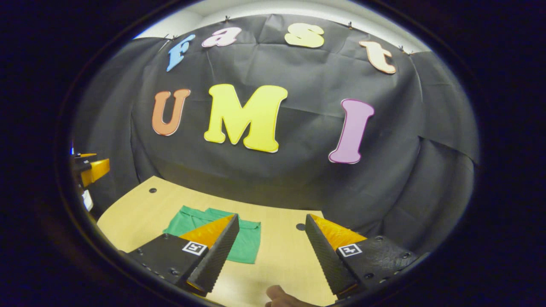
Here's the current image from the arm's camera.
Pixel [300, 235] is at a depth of 50 centimeters.
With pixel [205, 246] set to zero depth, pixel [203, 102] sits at 46 centimeters.
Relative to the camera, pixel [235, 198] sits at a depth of 68 centimeters.
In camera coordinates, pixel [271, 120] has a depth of 52 centimeters.
